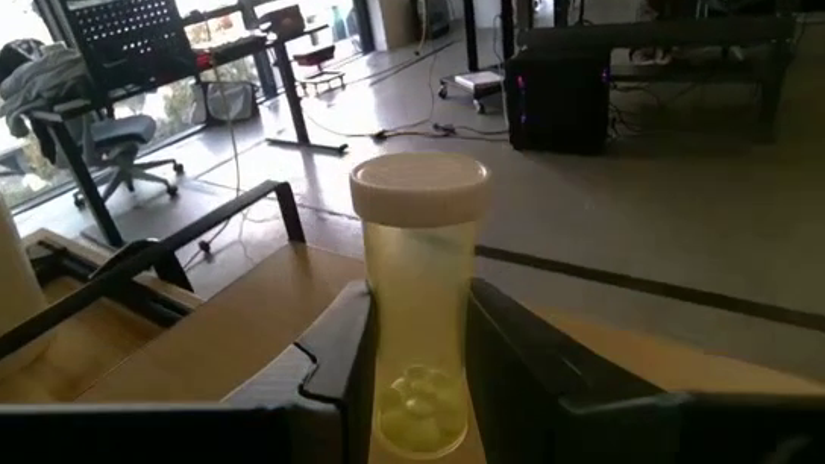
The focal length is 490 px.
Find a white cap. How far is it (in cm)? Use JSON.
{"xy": [416, 190], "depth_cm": 8.2}
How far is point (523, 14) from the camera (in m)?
3.04
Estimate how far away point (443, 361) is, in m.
0.10
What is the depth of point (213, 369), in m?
0.17
